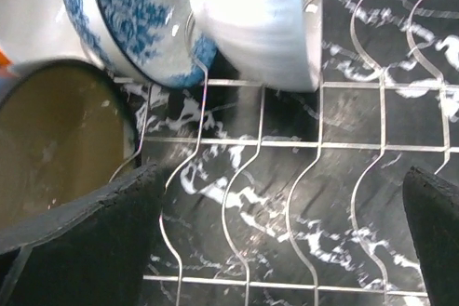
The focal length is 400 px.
**Relative to the TCP, is the blue-and-beige bowl located at (33,152) off to the right? (Y/N)**
N

**Relative to the TCP, is the rack located at (386,96) off to the right? (Y/N)**
Y

**how far ahead along the gripper direction is the rack located at (386,96)
Tell me briefly.**
13.1 cm.

